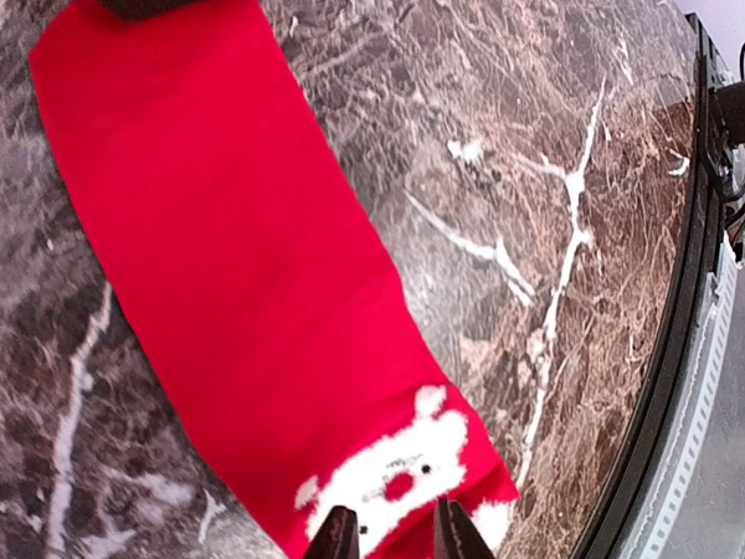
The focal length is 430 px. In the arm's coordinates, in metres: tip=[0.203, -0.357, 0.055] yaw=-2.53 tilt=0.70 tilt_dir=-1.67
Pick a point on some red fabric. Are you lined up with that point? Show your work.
Red fabric: pixel (250, 267)
Where the gripper would land, going straight down: (338, 475)
Gap right in the picture ≈ -0.026 m
Gap up in the picture ≈ 0.062 m
Picture right, in the arm's axes = (cos(yaw), sin(yaw)) = (cos(-2.53), sin(-2.53)) = (-0.819, -0.574)
Picture up, in the arm's axes = (-sin(yaw), cos(yaw)) = (0.574, -0.819)
Move = gap right · picture right + gap up · picture up = -0.026 · (-0.819, -0.574) + 0.062 · (0.574, -0.819) = (0.057, -0.036) m
New position = tip + move = (0.203, -0.357) + (0.057, -0.036) = (0.260, -0.393) m
Length of the move = √(0.057² + (-0.036)²) = 0.067 m
Lined up (within 0.02 m)? 0.067 ≥ 0.02, so no
